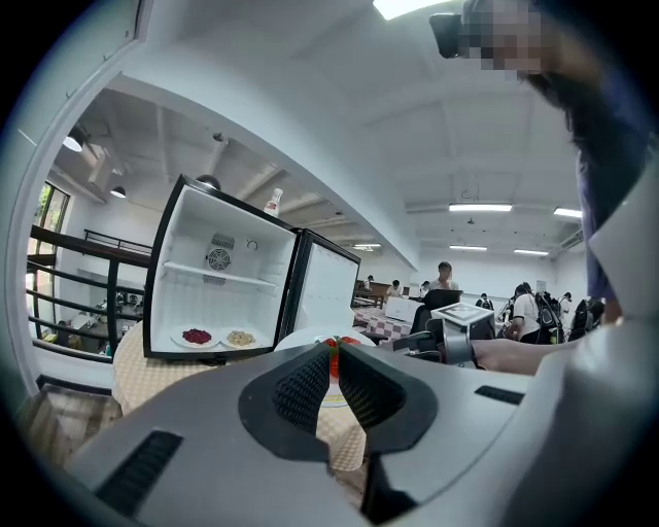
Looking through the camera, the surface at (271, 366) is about 0.07 metres away.
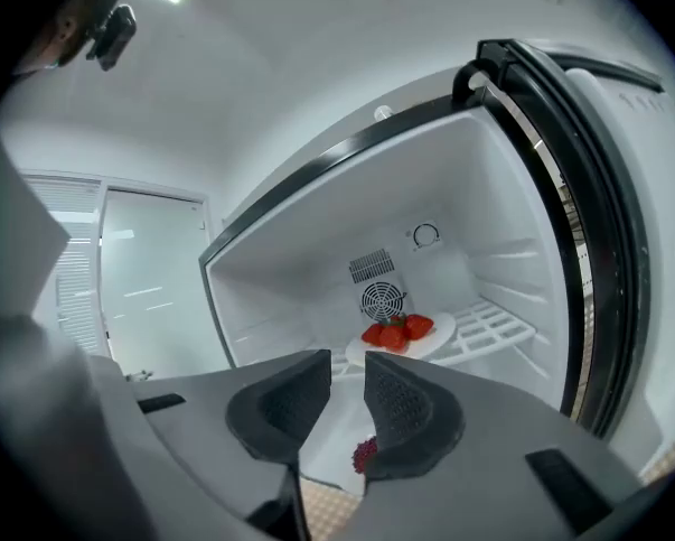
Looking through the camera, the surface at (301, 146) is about 1.04 metres away.
